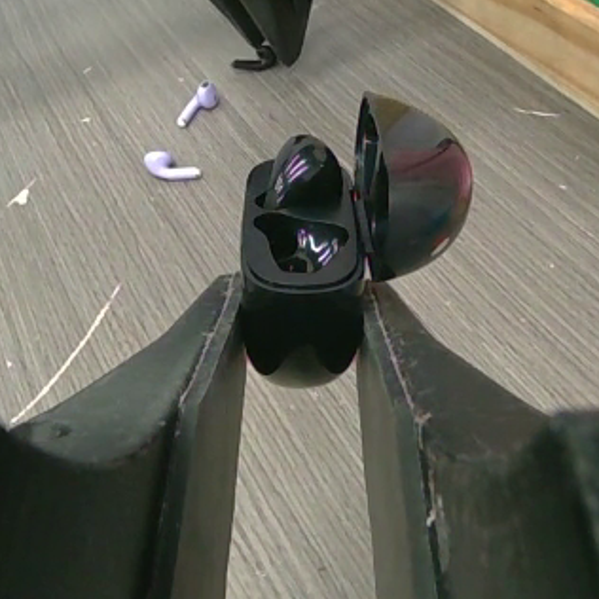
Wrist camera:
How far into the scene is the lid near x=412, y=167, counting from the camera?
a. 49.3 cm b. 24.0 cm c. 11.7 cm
c.
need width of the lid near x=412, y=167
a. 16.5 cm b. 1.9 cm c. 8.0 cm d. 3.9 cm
b.
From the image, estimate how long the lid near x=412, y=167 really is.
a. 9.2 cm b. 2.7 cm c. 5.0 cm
b.
